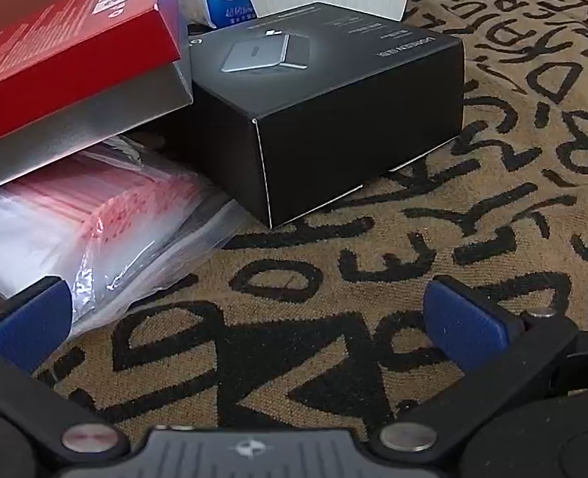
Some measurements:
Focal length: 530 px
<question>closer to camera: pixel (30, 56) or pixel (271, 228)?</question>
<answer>pixel (30, 56)</answer>
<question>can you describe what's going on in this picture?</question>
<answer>a gripper with two open jaws is reaching over a brown fabric covered in big black letters and shapes. in front of it are a couple of boxes and a clear plastic bag with something pink and white inside. part of a blue and white item shows at the top edge.</answer>
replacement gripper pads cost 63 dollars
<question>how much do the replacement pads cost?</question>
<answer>the replacement gripper pads cost 63 dollars.</answer>
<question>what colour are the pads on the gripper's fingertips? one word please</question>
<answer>blue</answer>
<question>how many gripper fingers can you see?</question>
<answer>two fingers</answer>
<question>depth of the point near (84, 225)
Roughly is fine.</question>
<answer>164mm</answer>
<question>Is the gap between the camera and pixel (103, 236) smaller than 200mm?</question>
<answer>yes</answer>
